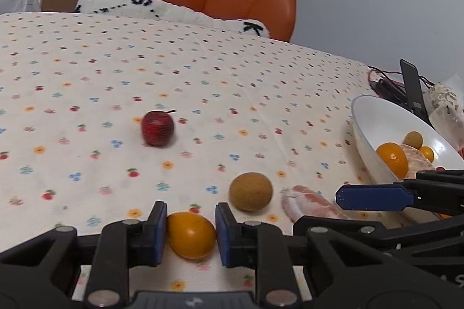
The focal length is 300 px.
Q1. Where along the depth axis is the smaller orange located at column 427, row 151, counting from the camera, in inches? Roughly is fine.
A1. The smaller orange located at column 427, row 151 sits about 11 inches away.

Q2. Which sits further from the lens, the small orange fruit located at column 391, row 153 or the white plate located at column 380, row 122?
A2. That's the white plate.

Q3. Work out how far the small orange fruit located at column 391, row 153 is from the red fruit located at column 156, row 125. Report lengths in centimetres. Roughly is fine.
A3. I get 20 centimetres.

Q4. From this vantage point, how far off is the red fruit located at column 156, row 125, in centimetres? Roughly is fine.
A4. Approximately 21 centimetres.

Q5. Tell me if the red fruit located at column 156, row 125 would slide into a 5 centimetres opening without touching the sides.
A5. Yes.

